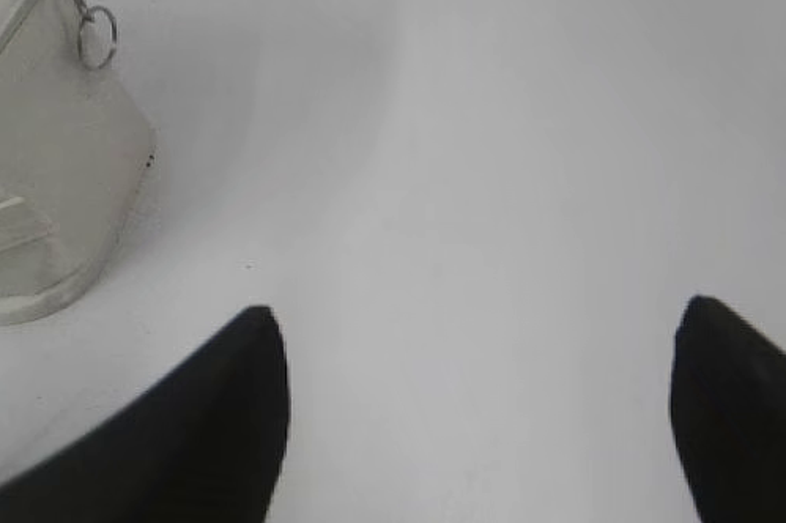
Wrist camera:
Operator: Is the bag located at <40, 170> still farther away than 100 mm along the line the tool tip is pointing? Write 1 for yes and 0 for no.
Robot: 1
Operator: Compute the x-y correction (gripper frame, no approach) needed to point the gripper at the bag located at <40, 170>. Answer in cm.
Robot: Left: 18.1 cm / down: 4.8 cm
